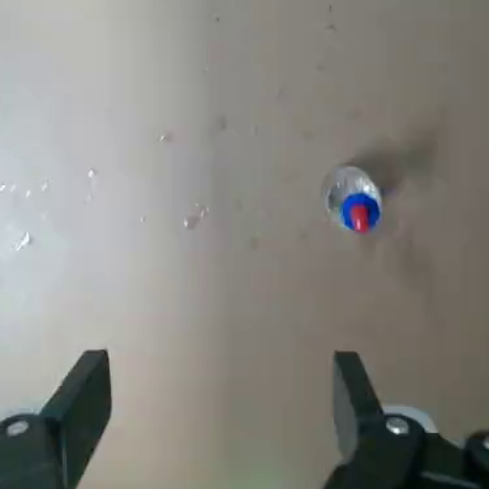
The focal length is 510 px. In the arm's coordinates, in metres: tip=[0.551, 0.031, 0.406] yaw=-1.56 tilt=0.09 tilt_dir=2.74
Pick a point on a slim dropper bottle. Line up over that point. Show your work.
Slim dropper bottle: pixel (355, 202)
Spot straight below the gripper: (258, 166)
Offset right in the image ≈ 0.090 m
Offset up in the image ≈ -0.017 m
Image right, in the arm's axes = (cos(yaw), sin(yaw)) = (cos(-1.56), sin(-1.56)) = (0.011, -1.000)
Image up, in the arm's axes = (-sin(yaw), cos(yaw)) = (1.000, 0.011)
Move = offset right * image right + offset up * image up = 0.090 * (0.011, -1.000) + (-0.017) * (1.000, 0.011) = (-0.016, -0.090) m
Target = tip + move = (0.551, 0.031) + (-0.016, -0.090) = (0.535, -0.059) m
Distance to move = sqrt((-0.016)^2 + (-0.090)^2) = 0.091 m
Already lined up (within 0.02 m)? 0.091 >= 0.02, so no
